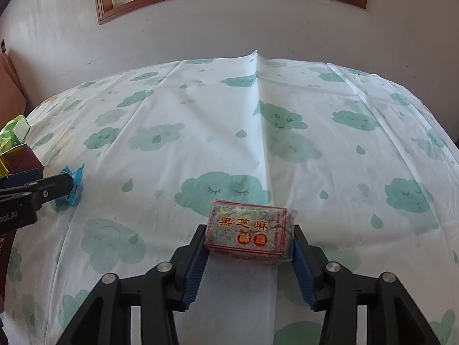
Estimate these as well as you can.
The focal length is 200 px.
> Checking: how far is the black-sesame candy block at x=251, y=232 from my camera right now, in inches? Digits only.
4.1
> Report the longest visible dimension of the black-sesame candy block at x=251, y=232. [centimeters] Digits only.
4.9
